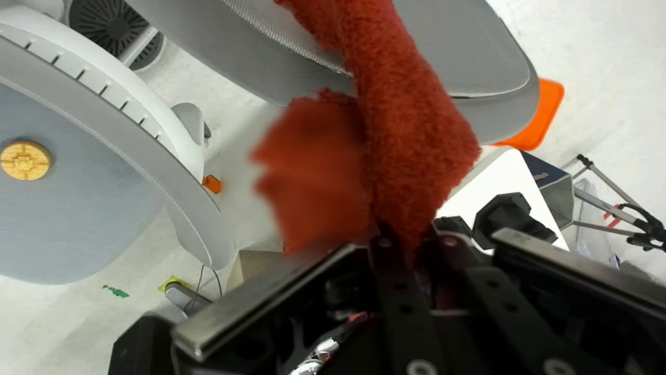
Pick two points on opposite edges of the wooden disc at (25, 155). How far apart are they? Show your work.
Physical size ≈ 7.3 cm
Edges: (25, 141), (25, 180)
Apparent size = 180 - 141 = 39 px
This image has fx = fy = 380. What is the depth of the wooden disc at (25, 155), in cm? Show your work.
Distance = focal length * physical size / apparent size = 380 * 7.3 / 39 = 71.1 cm
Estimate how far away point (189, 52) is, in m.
0.231
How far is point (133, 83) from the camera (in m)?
0.667
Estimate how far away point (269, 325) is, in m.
0.093
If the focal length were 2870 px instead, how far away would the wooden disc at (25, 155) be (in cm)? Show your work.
Distance = focal length * physical size / apparent size = 2870 * 7.3 / 39 = 537.2 cm
